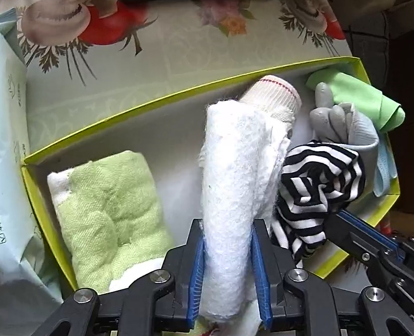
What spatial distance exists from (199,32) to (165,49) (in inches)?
1.27

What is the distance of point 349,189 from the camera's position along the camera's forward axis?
155mm

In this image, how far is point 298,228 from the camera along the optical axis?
0.454 feet

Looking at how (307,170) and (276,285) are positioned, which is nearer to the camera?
(276,285)

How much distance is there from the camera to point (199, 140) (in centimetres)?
16.7

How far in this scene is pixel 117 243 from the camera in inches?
4.55

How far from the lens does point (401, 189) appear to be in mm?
757

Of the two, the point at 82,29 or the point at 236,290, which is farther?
the point at 82,29

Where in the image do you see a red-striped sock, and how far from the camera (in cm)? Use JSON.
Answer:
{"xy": [275, 95], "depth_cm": 14.4}

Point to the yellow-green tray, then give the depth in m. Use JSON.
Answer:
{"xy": [161, 103], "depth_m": 0.134}

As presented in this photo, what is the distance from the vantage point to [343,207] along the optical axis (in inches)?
6.09

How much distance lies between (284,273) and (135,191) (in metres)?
0.08

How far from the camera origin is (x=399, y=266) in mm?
93

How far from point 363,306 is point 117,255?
0.350 ft

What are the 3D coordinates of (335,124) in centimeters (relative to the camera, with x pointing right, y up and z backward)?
(9.4, 3.2, -16.7)

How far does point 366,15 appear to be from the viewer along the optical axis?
0.956ft

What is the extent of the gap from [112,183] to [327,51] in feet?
0.81

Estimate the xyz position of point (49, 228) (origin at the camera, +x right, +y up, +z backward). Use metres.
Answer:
(-0.080, -0.030, -0.108)

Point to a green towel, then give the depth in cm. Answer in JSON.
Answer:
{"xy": [108, 208], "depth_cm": 11.3}

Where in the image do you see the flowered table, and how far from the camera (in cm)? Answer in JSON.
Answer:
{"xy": [153, 51], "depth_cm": 16.4}

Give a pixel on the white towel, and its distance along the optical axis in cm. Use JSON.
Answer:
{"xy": [234, 183], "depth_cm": 10.6}

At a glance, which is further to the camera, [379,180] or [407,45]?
[407,45]
